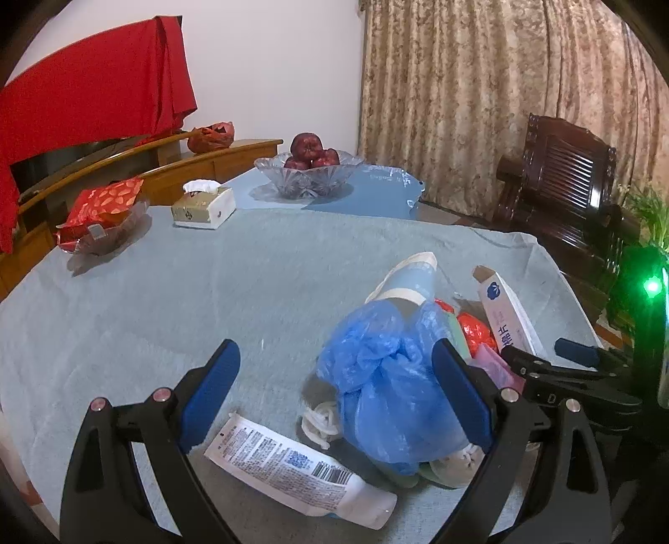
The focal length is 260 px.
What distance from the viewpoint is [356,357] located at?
0.130m

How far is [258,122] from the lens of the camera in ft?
4.923

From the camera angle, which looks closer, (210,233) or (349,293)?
(349,293)

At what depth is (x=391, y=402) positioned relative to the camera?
4.26 inches

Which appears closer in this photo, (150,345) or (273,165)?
(150,345)

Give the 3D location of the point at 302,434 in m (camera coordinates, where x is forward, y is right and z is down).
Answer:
(0.161, -0.025, 0.117)

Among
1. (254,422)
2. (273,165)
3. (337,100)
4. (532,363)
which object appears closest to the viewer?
(532,363)

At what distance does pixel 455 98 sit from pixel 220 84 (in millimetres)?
1740

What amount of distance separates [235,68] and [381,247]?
166.7 centimetres

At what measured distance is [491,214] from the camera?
179.1 cm

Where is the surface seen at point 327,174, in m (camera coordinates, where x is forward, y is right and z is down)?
(0.519, -0.020, -0.214)

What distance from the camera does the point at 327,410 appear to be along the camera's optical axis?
158 millimetres

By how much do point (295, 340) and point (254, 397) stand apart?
0.231 ft

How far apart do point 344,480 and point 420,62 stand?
8.152 ft

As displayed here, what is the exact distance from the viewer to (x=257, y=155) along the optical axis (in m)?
1.228

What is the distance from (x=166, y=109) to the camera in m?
0.752

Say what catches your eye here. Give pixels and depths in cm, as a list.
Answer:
- table (175,284): 30.5 cm

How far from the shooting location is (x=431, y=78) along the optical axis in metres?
1.562
